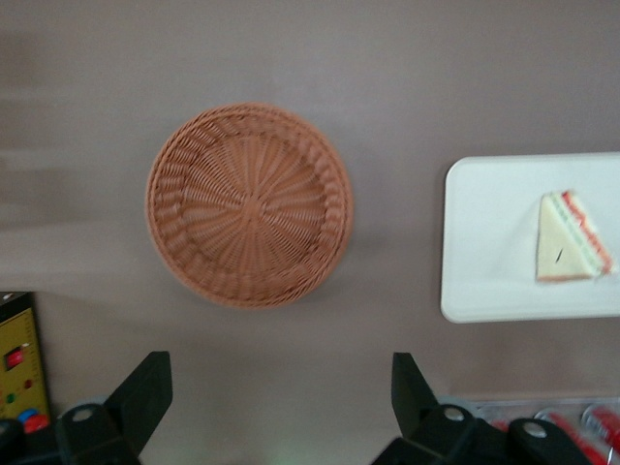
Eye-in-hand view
Q1. The sandwich seen at (571, 238) from the spot at pixel (85, 322), distance? [cm]
A1. 77.3

Q2. Estimate depth: the sandwich seen at (571, 238). [cm]
A2. 55.2

Q3. distance from camera to the spot at pixel (467, 33)? [cm]
A3. 53.8

